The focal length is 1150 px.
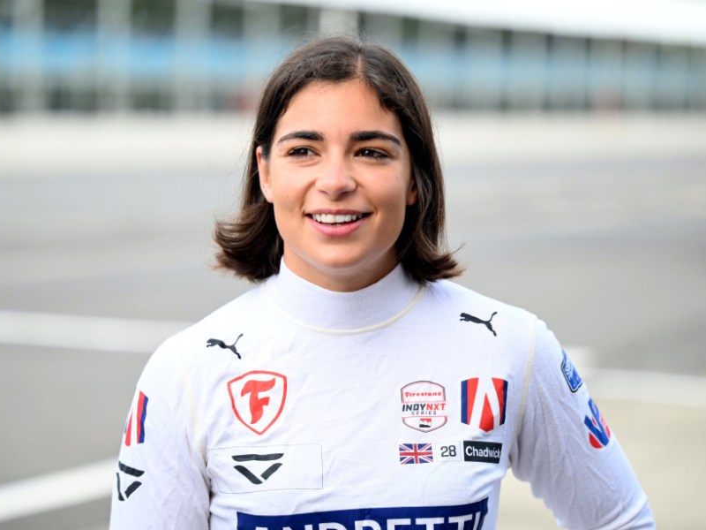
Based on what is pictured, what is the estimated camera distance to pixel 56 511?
5.77m

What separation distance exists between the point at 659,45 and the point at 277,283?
2682 inches

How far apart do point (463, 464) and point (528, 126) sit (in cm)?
5565

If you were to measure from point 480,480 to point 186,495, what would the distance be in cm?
58

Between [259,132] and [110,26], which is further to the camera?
[110,26]

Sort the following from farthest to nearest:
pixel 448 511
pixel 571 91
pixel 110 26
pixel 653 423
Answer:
pixel 571 91
pixel 110 26
pixel 653 423
pixel 448 511

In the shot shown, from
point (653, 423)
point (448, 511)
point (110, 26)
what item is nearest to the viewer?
point (448, 511)

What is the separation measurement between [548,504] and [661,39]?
68.0m

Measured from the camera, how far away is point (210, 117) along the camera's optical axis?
138 feet

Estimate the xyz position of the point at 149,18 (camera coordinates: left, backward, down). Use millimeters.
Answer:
(7018, -39347, -8512)

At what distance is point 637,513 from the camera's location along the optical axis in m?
2.53

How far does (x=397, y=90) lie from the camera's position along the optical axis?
2.31 m

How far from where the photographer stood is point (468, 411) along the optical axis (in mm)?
2287

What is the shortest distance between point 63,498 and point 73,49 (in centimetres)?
3271

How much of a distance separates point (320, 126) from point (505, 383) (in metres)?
0.64

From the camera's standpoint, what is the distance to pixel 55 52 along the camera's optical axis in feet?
118

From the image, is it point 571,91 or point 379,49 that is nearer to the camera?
point 379,49

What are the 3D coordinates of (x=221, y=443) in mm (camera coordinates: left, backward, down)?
(261, -2261, 354)

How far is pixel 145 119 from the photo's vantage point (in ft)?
129

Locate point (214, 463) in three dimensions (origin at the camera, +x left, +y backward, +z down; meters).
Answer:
(0.27, -2.27, 0.39)

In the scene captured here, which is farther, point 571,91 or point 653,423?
point 571,91

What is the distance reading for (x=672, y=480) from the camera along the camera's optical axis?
6.26 m

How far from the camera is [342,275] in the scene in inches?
93.0
